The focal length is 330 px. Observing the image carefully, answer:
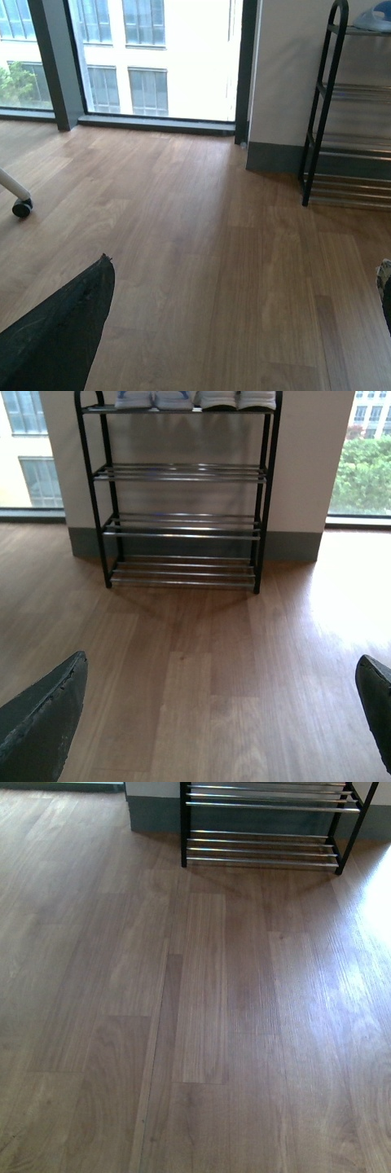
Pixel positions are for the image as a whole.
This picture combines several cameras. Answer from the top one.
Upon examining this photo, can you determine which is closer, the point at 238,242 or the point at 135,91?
the point at 238,242

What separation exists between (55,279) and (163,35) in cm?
114.8

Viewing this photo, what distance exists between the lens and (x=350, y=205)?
100.1 cm

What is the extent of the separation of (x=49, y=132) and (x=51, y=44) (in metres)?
0.378

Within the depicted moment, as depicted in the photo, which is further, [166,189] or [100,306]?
[166,189]

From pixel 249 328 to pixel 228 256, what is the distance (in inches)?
8.10

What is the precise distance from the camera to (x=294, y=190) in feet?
3.556

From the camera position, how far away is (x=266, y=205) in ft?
3.325

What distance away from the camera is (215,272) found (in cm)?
77.4

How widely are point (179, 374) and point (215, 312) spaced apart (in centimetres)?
14.9

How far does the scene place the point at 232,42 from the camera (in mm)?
1407

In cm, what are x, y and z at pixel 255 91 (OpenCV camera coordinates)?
(20.5, -35.0, 108.9)

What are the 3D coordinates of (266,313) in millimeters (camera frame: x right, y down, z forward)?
(149, 248, 673)

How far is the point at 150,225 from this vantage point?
36.76 inches

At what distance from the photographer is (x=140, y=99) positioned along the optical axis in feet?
5.320

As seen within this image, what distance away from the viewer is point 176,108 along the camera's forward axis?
160.7 cm

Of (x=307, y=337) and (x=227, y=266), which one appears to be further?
(x=227, y=266)

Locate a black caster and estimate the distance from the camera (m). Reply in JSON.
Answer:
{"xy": [23, 207], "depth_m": 0.981}
